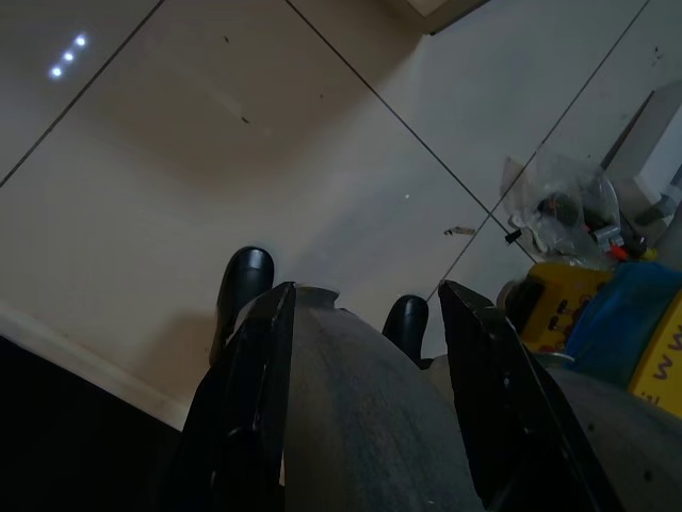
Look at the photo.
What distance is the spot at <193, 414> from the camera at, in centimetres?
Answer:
Roughly 7.0 centimetres.
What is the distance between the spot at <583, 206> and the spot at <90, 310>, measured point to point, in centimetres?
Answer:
Roughly 84.5 centimetres.
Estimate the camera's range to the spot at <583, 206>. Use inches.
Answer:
Roughly 31.9 inches.
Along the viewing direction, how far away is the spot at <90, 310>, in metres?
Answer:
Roughly 0.591 metres.
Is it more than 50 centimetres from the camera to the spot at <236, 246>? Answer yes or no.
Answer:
Yes.
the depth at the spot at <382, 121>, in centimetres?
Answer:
Roughly 69.2 centimetres.
